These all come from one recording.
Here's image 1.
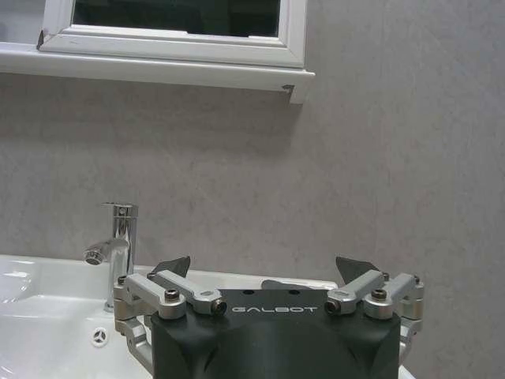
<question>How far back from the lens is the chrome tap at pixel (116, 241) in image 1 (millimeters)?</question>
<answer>About 526 millimeters.</answer>
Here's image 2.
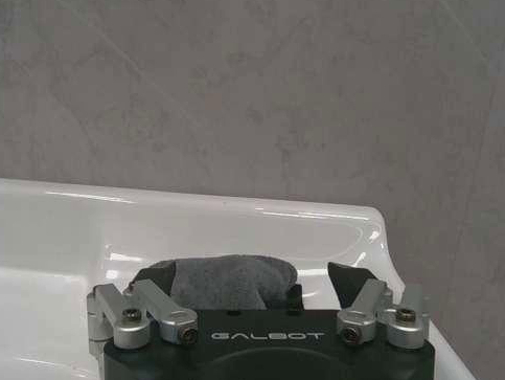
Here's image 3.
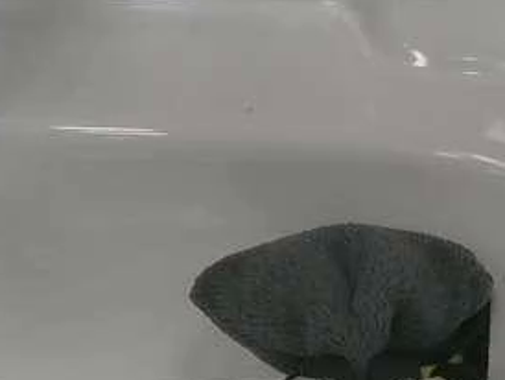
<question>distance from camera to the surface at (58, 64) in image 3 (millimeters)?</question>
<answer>About 292 millimeters.</answer>
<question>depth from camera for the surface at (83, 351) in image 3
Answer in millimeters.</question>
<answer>About 294 millimeters.</answer>
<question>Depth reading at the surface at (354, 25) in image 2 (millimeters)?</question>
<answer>About 307 millimeters.</answer>
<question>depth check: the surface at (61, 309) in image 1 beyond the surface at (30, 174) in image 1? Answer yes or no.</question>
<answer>No.</answer>
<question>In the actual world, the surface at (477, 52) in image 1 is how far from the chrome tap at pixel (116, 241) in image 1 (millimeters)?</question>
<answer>About 818 millimeters.</answer>
